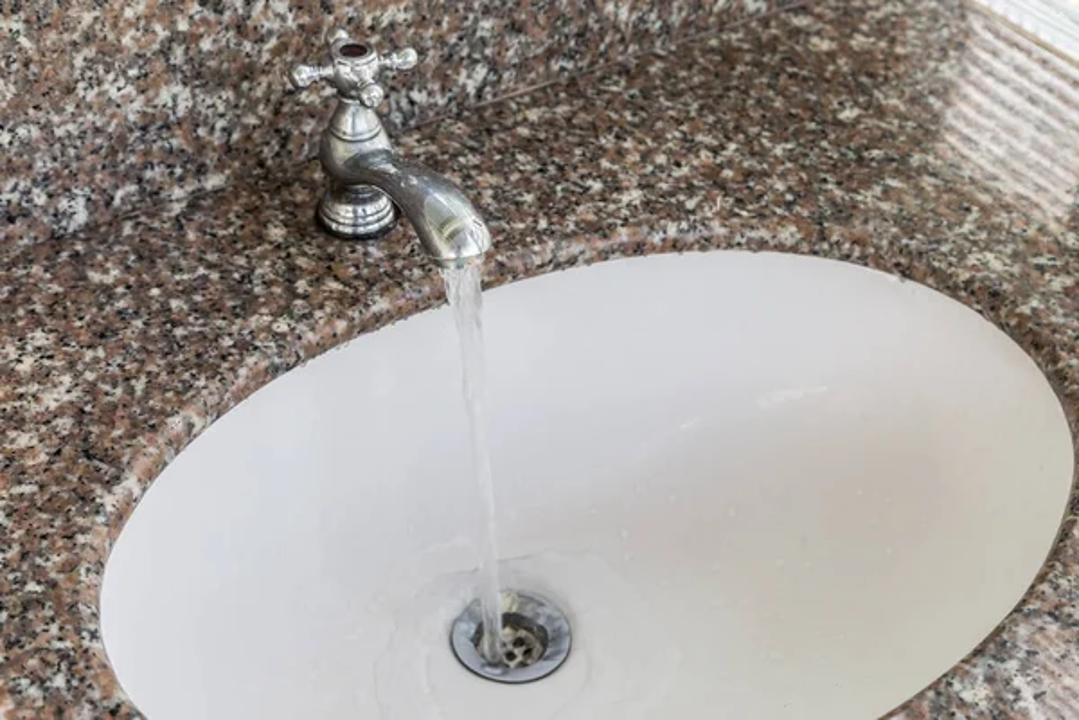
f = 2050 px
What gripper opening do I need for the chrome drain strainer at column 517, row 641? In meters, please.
0.068 m
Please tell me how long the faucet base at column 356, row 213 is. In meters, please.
0.043 m
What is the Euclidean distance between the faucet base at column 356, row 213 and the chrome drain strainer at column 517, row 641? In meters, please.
0.264 m
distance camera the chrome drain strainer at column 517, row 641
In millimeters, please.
1183 mm
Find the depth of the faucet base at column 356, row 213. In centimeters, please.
113.5 cm
